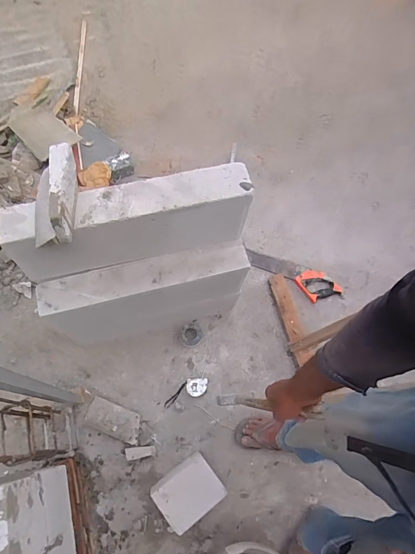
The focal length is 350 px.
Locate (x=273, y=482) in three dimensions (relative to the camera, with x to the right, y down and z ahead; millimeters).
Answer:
(217, 701, 1146)

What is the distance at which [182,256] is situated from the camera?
0.99 metres

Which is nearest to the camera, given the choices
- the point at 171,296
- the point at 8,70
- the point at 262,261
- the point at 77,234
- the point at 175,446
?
the point at 77,234

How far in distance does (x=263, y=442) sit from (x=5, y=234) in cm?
100.8

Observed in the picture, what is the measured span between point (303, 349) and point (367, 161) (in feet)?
3.13

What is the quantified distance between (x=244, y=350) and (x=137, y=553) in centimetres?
76.8

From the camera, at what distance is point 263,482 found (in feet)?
3.75

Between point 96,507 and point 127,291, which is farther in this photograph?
point 96,507

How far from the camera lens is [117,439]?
3.676 ft

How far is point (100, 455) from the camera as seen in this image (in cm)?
111.2

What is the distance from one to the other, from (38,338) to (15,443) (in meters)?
0.40

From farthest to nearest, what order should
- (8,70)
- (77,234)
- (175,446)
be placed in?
(8,70) > (175,446) > (77,234)

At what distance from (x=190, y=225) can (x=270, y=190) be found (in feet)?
2.70

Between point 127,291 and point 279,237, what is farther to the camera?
point 279,237

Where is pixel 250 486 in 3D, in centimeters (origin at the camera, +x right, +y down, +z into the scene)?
(13.9, 71.3, 113.1)

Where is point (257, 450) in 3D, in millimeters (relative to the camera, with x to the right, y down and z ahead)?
(165, 607, 1177)

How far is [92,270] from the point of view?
95.2 cm

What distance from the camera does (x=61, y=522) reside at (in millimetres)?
791

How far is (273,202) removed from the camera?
5.290ft

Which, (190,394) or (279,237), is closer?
(190,394)

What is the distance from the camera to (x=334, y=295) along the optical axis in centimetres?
142.7

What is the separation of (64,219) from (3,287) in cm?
79.1

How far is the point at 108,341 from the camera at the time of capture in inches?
49.18
